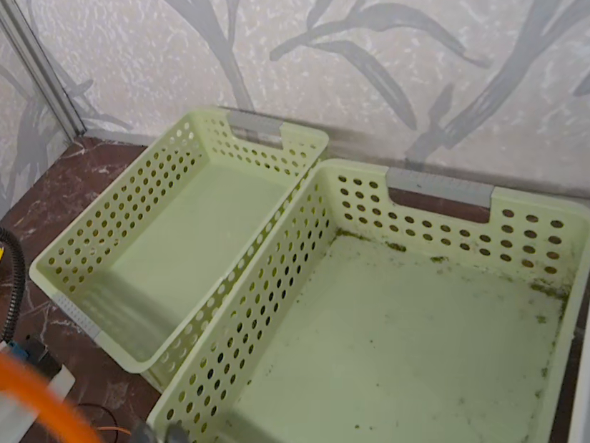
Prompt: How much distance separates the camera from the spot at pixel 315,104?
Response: It's about 596 mm away.

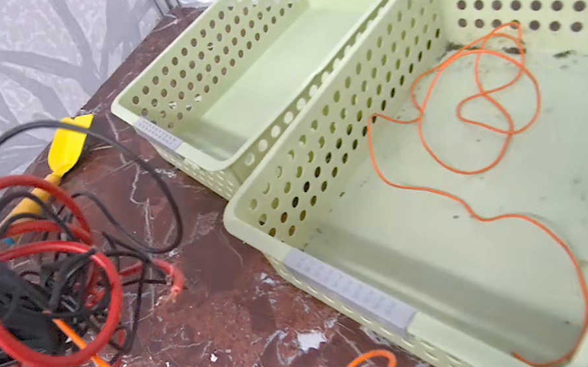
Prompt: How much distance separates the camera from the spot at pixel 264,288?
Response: It's about 349 mm away.

